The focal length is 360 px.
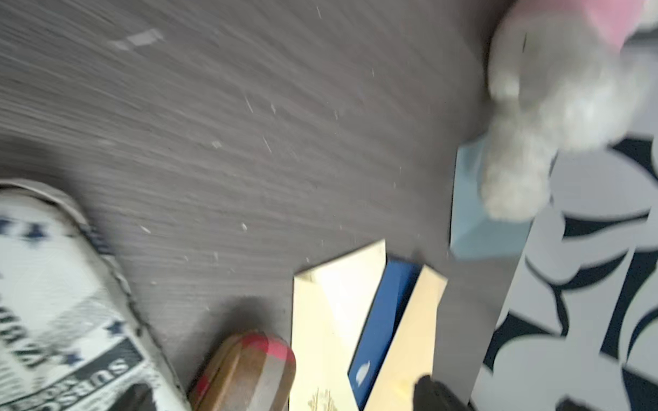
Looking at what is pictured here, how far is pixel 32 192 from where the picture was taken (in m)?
0.124

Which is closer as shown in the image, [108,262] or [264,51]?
[108,262]

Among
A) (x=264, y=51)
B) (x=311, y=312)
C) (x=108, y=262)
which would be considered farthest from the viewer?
(x=311, y=312)

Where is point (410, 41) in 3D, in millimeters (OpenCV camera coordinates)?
(62, -122, 297)

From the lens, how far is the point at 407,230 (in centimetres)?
37.0

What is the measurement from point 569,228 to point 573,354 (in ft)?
0.657

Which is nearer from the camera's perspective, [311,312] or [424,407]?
[424,407]

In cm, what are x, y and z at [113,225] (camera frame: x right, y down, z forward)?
(-10.6, 0.9, 16.5)

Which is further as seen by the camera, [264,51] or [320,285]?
[320,285]

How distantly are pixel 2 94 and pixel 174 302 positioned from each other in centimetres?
12.7

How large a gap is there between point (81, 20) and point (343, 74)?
0.162m

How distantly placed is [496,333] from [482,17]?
0.569 meters

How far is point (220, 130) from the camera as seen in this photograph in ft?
0.639

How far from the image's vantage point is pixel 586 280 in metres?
0.679

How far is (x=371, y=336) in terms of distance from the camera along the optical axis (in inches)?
14.15

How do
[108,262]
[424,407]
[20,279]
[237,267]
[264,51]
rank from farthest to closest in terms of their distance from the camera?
[237,267] > [264,51] > [108,262] > [20,279] > [424,407]

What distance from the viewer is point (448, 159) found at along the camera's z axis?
1.288ft

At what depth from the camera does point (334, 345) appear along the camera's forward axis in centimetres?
32.4

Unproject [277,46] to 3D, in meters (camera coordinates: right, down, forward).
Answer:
(-0.031, -0.088, 0.208)

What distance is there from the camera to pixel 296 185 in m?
0.247

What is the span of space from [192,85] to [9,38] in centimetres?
7.6

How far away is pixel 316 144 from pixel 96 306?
16.3 centimetres

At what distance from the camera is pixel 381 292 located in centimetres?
35.5
